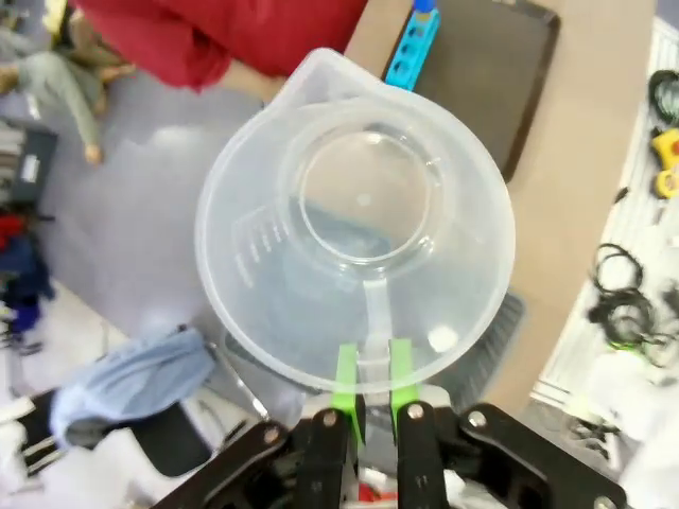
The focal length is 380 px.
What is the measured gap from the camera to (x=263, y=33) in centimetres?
59.8

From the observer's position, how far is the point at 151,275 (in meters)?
1.921

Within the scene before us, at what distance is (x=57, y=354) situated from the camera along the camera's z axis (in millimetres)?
2225

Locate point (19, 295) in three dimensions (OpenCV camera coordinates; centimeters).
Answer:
(-234.2, 25.4, 207.7)

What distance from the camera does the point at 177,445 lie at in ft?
4.877

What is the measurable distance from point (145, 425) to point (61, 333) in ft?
4.262

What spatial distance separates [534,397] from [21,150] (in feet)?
9.408

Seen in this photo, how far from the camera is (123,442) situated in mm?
2139

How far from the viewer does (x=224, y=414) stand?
191.3cm

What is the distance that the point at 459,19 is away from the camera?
628 millimetres

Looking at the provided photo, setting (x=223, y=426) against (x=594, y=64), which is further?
(x=223, y=426)

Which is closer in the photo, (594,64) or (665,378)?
(594,64)

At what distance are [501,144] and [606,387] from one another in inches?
24.42

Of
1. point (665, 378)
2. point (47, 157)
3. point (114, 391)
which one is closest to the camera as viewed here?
point (665, 378)

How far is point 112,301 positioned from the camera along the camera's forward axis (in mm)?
2011

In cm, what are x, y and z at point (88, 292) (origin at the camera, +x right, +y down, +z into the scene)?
(-160.4, 20.1, 206.0)

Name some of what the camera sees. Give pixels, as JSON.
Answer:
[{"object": "clear beaker", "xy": [319, 276]}]

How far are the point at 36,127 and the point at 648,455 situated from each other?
3182 millimetres
